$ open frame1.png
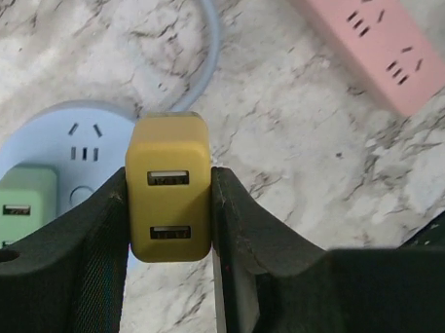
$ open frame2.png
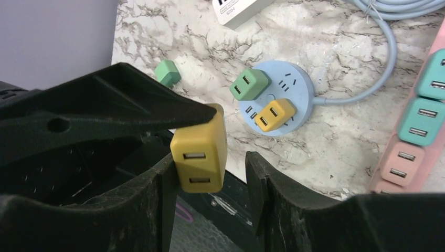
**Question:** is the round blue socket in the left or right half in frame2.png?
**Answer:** right

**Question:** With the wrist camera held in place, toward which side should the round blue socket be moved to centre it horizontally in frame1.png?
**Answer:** right

